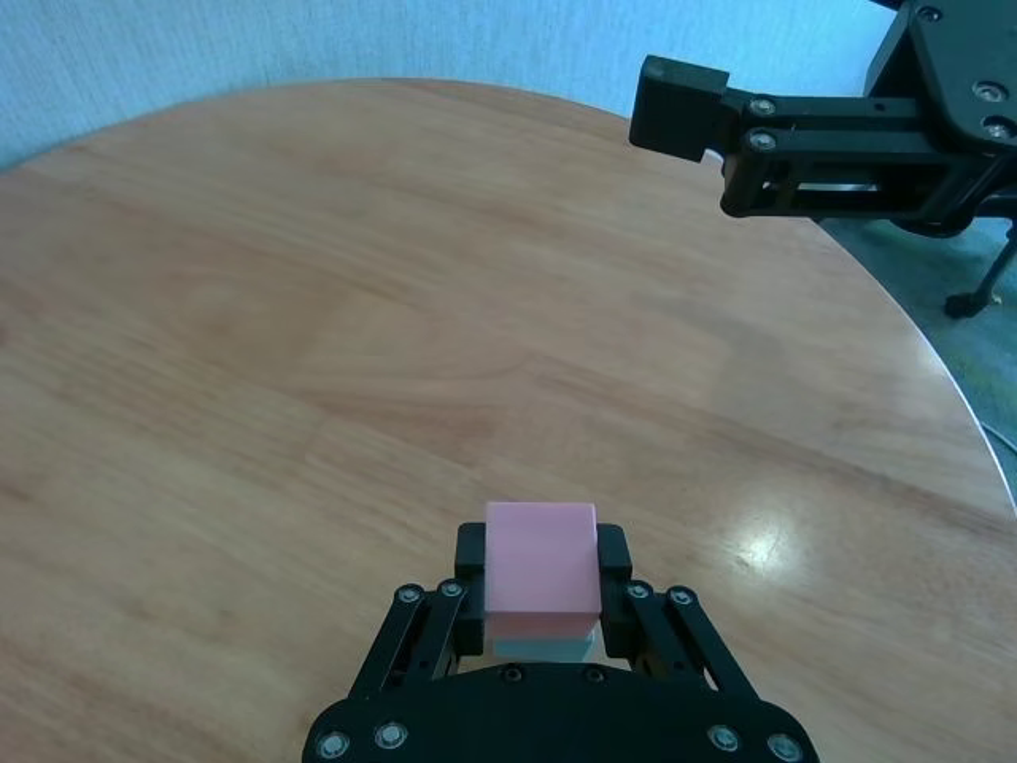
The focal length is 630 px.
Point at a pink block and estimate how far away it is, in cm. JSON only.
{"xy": [542, 573], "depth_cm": 15.6}
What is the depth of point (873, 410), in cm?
30.7
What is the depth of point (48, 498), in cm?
25.9
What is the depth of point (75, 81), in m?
0.385
